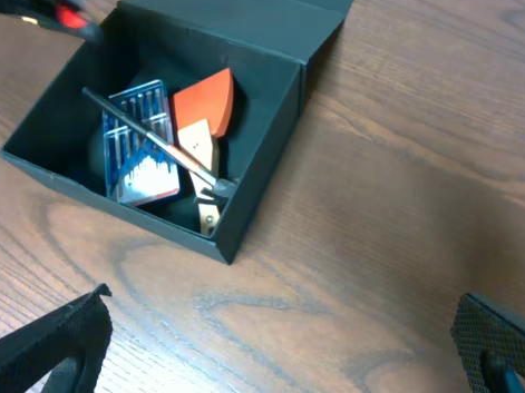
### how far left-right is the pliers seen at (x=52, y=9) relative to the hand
16.3 cm to the left or so.

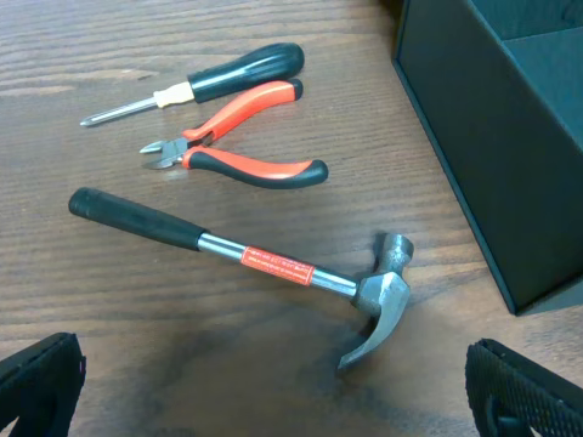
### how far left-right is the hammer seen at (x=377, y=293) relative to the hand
4.5 cm to the right or so.

